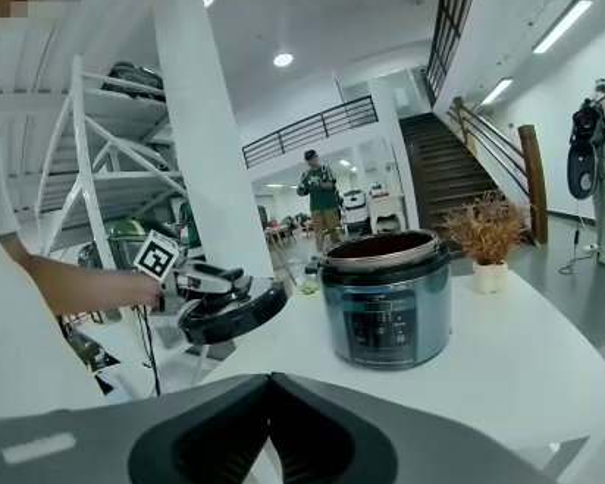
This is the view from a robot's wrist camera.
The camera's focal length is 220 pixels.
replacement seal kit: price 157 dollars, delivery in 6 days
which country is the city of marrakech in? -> marrakech is in morocco.
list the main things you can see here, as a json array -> ["electric cooker", "lid", "table", "dried plant", "staircase", "person standing", "metal shelving", "pillar", "railing", "ceiling lights"]
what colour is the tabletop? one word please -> white
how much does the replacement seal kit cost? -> the replacement seal kit costs 157 dollars.
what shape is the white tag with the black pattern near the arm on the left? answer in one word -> square
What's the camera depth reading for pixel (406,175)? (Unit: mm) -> 2418 mm
